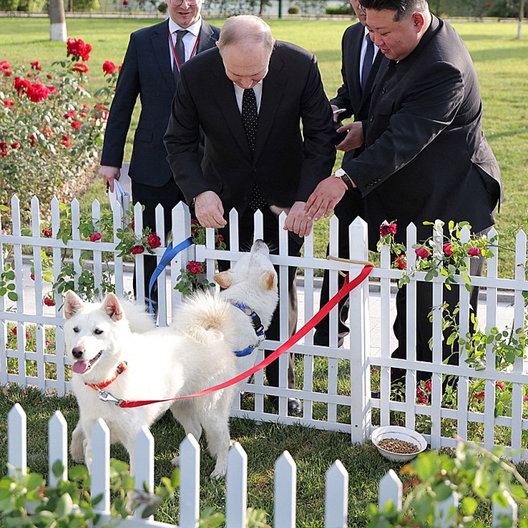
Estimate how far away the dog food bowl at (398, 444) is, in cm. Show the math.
Opposite edges: (370, 439), (427, 444)
Real size: about 24.9 cm
Apparent size = sqrt((427 - 370)^2 + (444 - 439)^2) = 57 px
Focal length: about 900 px
Depth = focal length * real size / apparent size = 900 * 24.9 / 57 = 393.2 cm
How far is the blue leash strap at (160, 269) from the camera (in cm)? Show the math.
Opposite edges: (190, 237), (148, 312)
Real size: about 39.4 cm
Apparent size = sqrt((190 - 148)^2 + (312 - 237)^2) = 86 px
Depth = focal length * real size / apparent size = 900 * 39.4 / 86 = 412.3 cm
